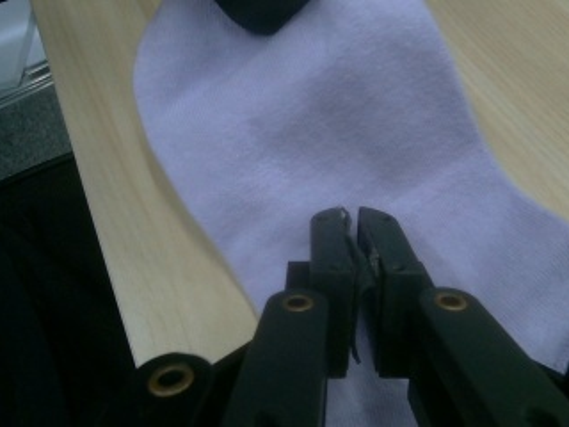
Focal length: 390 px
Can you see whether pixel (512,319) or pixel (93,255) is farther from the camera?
pixel (93,255)
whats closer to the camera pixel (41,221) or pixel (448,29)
pixel (448,29)
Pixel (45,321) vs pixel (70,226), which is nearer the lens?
pixel (45,321)
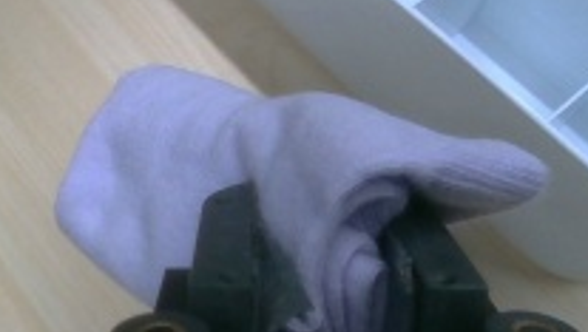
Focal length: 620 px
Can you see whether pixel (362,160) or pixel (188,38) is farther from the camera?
pixel (188,38)
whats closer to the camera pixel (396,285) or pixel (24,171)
pixel (396,285)
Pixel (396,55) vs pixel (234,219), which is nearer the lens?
pixel (234,219)
